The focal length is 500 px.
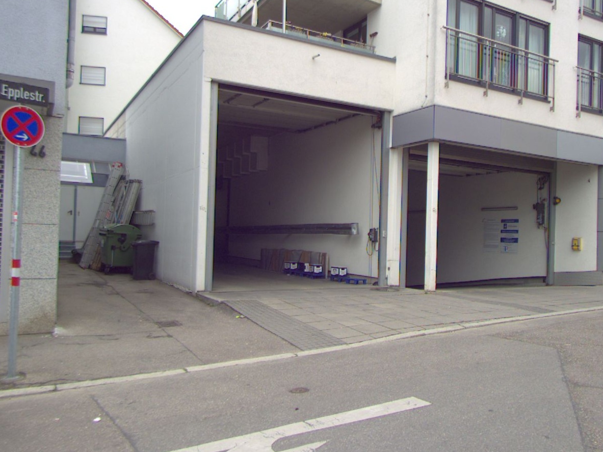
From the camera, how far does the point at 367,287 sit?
1231 cm

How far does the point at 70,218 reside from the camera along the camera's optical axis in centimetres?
1840

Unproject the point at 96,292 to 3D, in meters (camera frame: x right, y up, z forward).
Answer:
(-4.38, -1.36, 10.63)

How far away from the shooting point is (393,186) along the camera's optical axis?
533 inches

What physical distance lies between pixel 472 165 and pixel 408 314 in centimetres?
1073

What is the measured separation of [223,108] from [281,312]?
26.3 feet

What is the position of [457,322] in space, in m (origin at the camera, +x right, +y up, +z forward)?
(2.50, -1.49, 8.09)

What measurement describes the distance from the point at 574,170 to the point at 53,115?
50.0ft

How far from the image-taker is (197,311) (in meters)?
8.91

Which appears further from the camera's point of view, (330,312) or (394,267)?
(394,267)

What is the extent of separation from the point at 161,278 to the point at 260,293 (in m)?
4.11

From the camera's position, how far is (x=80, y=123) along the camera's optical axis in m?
27.9

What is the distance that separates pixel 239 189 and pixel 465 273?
10250 mm

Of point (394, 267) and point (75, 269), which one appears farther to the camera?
point (75, 269)

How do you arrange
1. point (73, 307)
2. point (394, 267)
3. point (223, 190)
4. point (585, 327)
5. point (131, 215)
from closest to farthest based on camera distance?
point (585, 327) → point (73, 307) → point (394, 267) → point (131, 215) → point (223, 190)

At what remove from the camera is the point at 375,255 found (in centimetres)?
1357

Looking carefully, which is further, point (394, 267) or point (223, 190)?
point (223, 190)

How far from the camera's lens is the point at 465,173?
65.6 ft

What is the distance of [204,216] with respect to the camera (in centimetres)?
1113

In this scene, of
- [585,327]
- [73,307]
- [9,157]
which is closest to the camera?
[9,157]

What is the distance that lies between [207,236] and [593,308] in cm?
793

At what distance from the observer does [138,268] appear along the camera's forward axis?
1356 centimetres

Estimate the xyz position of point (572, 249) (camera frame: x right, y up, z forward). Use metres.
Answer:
(8.62, -0.73, 16.14)
